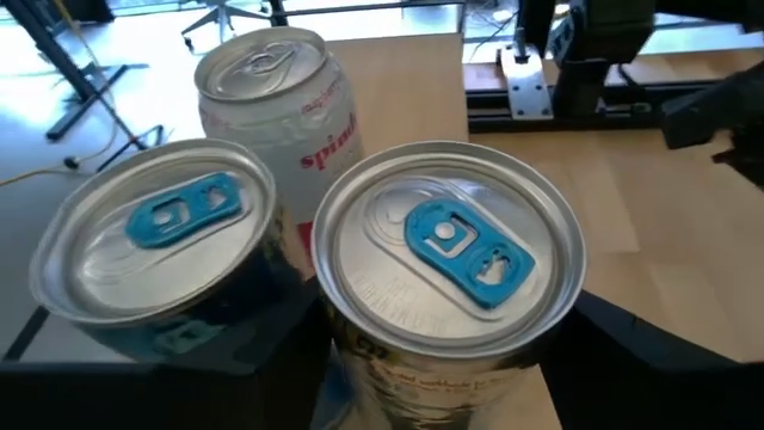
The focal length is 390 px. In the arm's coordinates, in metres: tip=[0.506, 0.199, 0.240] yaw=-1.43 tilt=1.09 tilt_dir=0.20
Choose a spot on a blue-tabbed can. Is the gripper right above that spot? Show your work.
Blue-tabbed can: pixel (448, 281)
Spot straight below the gripper: (421, 286)
Offset right in the image ≈ 0.006 m
Offset up in the image ≈ -0.015 m
Image right, in the arm's axes = (cos(yaw), sin(yaw)) = (cos(-1.43), sin(-1.43)) = (0.140, -0.990)
Image up, in the arm's axes = (-sin(yaw), cos(yaw)) = (0.990, 0.140)
Move = offset right × image right + offset up × image up = 0.006 × (0.140, -0.990) + (-0.015) × (0.990, 0.140) = (-0.014, -0.008) m
Goal = tip + move = (0.506, 0.199) + (-0.014, -0.008) = (0.492, 0.191) m
Distance to move = √((-0.014)² + (-0.008)²) = 0.016 m
Lined up (within 0.02 m)? 0.016 < 0.02, so yes
